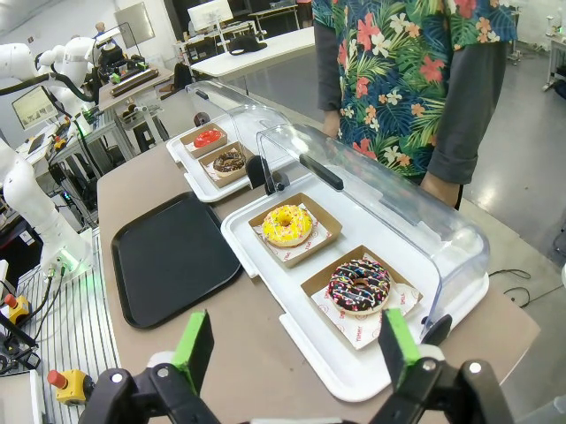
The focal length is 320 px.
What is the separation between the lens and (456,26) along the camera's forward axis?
35.6 cm

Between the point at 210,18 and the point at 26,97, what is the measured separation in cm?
191.6

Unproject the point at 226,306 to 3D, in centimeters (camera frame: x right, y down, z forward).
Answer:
(-8.8, 14.4, 53.9)

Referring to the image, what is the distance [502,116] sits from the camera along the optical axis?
2037mm

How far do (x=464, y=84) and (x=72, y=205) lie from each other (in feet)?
7.289

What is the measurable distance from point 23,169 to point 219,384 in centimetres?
67.8

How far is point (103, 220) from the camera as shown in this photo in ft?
2.778

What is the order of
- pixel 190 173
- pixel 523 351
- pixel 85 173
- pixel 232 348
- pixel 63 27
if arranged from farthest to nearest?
pixel 63 27 > pixel 85 173 > pixel 190 173 > pixel 232 348 > pixel 523 351

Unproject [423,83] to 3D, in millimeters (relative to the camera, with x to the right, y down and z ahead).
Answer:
(242, -232, 466)

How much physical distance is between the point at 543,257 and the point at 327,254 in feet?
4.460

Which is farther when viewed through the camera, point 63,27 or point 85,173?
point 63,27

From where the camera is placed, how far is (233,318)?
0.519m

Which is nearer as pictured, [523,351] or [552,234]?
[523,351]

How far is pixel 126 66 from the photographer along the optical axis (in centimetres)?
198.0

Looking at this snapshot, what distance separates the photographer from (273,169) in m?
0.682

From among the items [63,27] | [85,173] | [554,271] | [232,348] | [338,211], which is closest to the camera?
[232,348]

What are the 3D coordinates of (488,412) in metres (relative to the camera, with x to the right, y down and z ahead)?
(0.063, 0.057, 0.069)

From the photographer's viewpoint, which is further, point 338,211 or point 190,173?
point 190,173

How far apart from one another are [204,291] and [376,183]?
0.345 m

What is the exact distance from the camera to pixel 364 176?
40.7cm

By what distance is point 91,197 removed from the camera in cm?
203.4

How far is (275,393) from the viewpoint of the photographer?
0.408 meters

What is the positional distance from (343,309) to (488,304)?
0.693 ft
